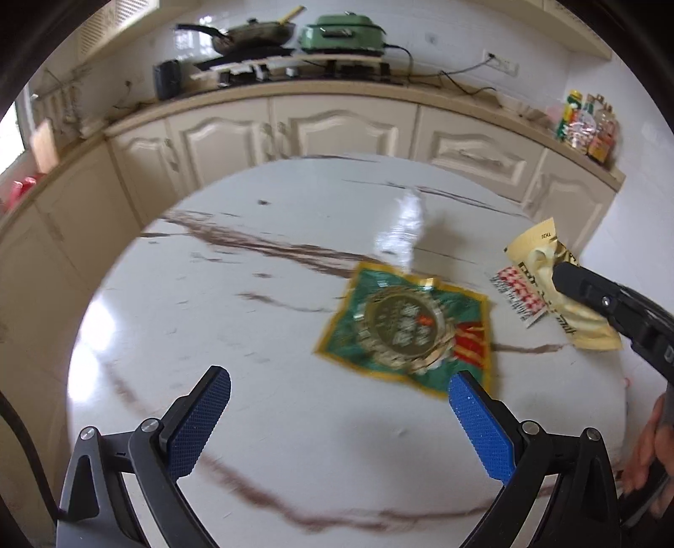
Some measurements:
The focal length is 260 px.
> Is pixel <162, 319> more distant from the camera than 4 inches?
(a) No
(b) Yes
b
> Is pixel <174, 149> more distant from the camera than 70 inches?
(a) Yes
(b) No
b
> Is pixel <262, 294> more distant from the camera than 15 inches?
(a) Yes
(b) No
b
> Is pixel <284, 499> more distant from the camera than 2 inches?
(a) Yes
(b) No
a
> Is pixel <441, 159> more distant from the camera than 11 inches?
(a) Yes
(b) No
a
